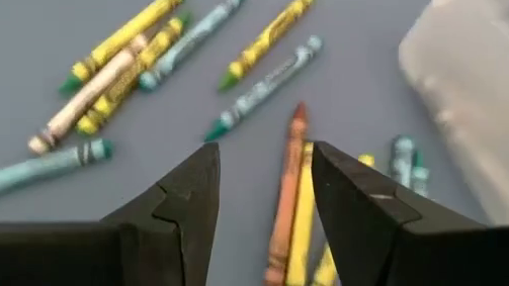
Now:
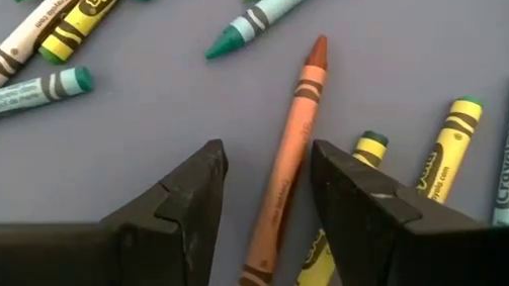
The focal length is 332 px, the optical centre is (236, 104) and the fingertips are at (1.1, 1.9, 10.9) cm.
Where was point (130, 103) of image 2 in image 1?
[140, 167]
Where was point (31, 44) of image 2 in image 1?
[69, 123]
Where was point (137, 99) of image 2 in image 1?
[146, 164]
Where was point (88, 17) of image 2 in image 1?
[110, 104]
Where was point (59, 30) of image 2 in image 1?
[89, 113]
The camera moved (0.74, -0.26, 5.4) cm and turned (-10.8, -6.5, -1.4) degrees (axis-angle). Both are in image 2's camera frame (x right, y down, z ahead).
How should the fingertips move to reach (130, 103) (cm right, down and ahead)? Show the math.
Match in image 1: (140, 167)
Lens distortion: small
Without the rotation = (140, 167) rotated by (10.8, 6.5, 1.4) degrees = (180, 101)
Disparity in x = 180 - 130 = 50 px
Pixels from centre = 180 - 236 = -56 px
Depth = (focal length * move right - pixels from centre * move ahead) / disparity = (332 * 0.74 - (-56) * 5.4) / 50 = (245.68 - (-302.4)) / 50 = 548.08 / 50 = 11.0 cm
Right of the camera = (x - centre x) * depth / focal length = (130 - 236) * 11.0 / 332 = -3.5 cm
Down from the camera = (y - centre y) * depth / focal length = (103 - 104) * 11.0 / 332 = 0.0 cm
Offset = (right, down, depth) - fingertips = (-3.5, 0.0, 11.0) - (1.1, 1.9, 10.9) = (-4.6, -1.9, 0.1) cm
Is that point where the fingertips would close? maybe
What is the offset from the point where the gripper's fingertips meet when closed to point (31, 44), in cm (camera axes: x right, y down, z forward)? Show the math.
Match in image 1: (69, 123)
Lens distortion: small
Without the rotation = (69, 123) rotated by (10.8, 6.5, 1.4) degrees = (113, 57)
Disparity in x = 113 - 31 = 82 px
Pixels from centre = 113 - 236 = -123 px
Depth = (focal length * move right - pixels from centre * move ahead) / disparity = (332 * 0.74 - (-123) * 5.4) / 82 = (245.68 - (-664.2)) / 82 = 909.88 / 82 = 11.1 cm
Right of the camera = (x - centre x) * depth / focal length = (31 - 236) * 11.1 / 332 = -6.9 cm
Down from the camera = (y - centre y) * depth / focal length = (44 - 104) * 11.1 / 332 = -2.0 cm
Offset = (right, down, depth) - fingertips = (-6.9, -2.0, 11.1) - (1.1, 1.9, 10.9) = (-8.0, -3.9, 0.2) cm
Is that point where the fingertips would close? no
